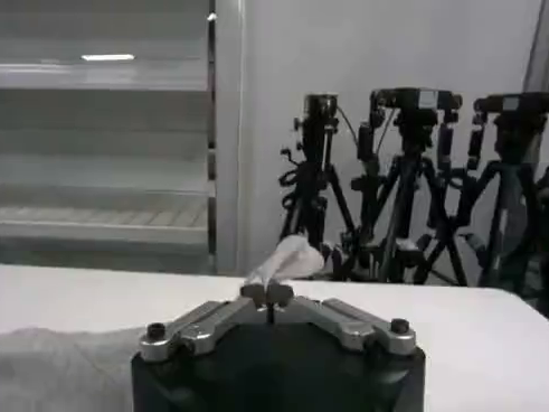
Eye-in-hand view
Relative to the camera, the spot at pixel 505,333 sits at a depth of 0.42 m.
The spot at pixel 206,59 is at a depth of 1.20 m.
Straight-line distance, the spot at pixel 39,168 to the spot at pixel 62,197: 0.19 m.
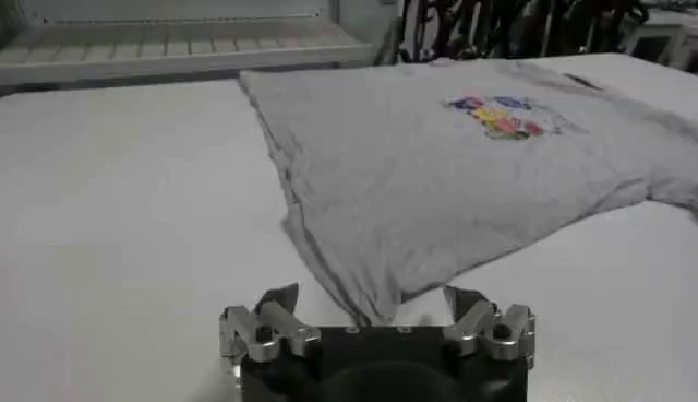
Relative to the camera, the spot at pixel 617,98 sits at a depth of 0.57 m.
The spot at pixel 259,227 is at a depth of 0.30 m.
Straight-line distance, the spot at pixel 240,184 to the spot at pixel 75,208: 0.14 m.
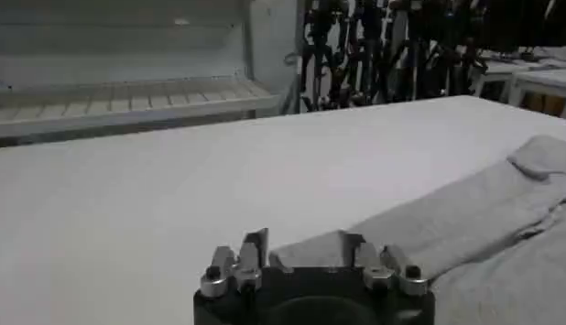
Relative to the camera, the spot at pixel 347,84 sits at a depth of 1.34 m.
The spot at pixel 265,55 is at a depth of 1.37 m.
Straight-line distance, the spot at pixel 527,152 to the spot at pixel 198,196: 0.53 m.
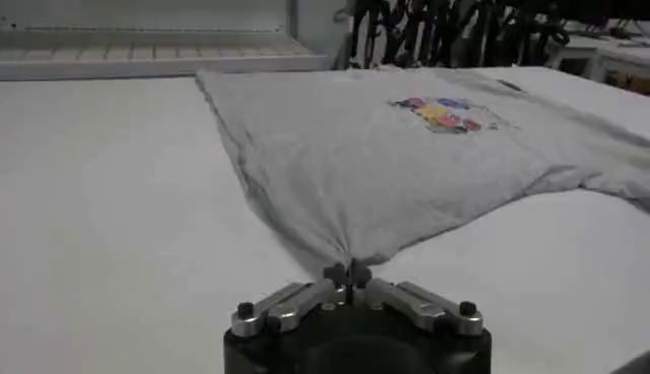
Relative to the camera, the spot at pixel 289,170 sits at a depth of 0.34 m.
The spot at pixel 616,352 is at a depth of 0.20 m.
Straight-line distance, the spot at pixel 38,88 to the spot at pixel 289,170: 0.42 m.
